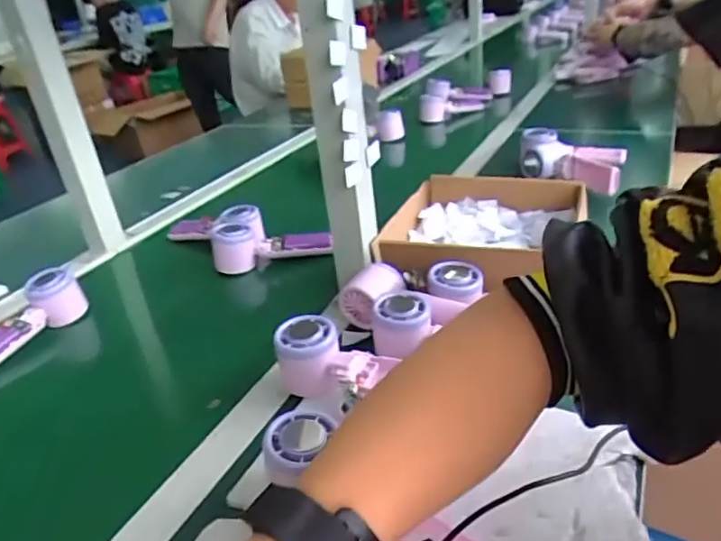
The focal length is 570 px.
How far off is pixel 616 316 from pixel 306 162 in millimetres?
1042

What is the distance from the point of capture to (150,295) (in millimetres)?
875

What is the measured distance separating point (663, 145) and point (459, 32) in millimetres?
1248

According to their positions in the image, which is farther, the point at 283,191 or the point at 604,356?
the point at 283,191

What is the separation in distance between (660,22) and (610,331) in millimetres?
1249

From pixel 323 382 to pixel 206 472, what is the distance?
0.392 ft

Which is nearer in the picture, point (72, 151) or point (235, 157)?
point (72, 151)

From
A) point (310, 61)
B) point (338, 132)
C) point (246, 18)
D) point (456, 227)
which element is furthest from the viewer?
point (246, 18)

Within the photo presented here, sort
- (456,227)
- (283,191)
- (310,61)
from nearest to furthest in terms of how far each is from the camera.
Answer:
(310,61) → (456,227) → (283,191)

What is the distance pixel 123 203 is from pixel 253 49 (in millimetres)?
624

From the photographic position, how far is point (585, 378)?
289 mm

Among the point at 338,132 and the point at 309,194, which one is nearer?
the point at 338,132

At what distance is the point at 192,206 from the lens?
99.4 centimetres

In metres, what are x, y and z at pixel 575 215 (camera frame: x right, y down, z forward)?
(0.276, -0.070, 0.740)

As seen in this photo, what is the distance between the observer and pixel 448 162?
4.823ft

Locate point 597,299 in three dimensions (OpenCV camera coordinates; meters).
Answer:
(0.111, 0.014, 0.269)

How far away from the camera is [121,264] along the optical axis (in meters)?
0.860

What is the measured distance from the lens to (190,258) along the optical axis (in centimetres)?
86.1

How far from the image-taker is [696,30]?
1.253 metres

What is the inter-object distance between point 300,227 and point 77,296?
743mm

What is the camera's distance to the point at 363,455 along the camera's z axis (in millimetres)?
265

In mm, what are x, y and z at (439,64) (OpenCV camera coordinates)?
(308, -807, 2250)

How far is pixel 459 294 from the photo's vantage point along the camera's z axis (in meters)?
0.572
